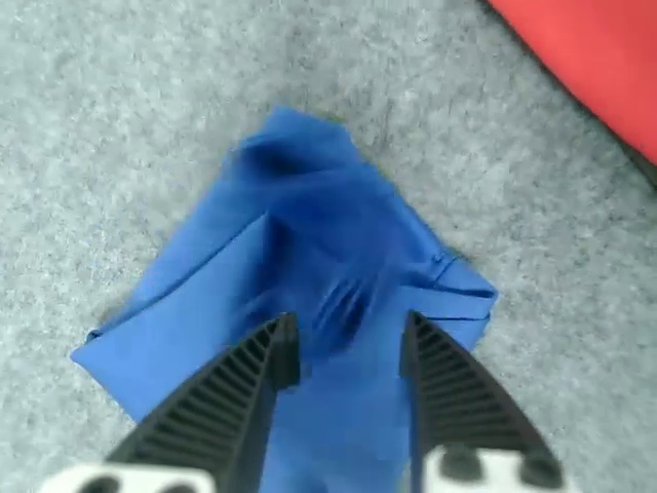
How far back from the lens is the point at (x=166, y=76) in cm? ~23.8 centimeters
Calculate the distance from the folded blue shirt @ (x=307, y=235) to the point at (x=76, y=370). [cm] ~13.4 centimeters
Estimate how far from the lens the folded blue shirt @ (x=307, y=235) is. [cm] ~21.1 centimeters
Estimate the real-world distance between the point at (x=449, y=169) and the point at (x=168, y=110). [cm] ~14.3 centimeters
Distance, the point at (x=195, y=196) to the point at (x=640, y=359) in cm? ~21.5 centimeters
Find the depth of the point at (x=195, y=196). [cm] ~23.0 centimeters
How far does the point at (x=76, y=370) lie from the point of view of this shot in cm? ~23.0 centimeters
